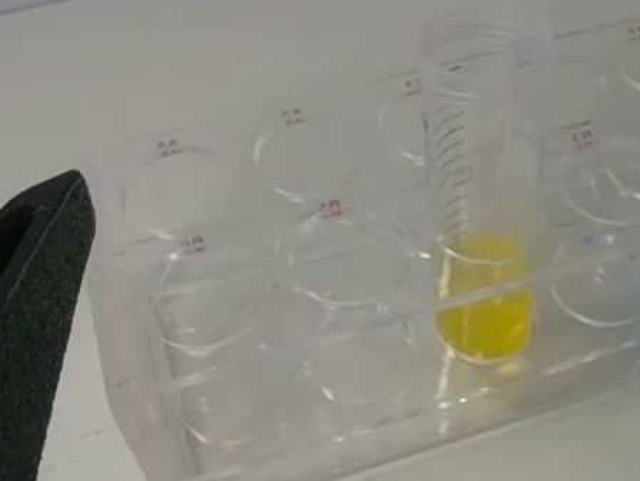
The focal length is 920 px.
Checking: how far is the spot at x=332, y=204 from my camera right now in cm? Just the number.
33.5

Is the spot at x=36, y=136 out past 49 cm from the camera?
No.

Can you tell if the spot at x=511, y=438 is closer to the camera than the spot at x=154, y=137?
Yes.

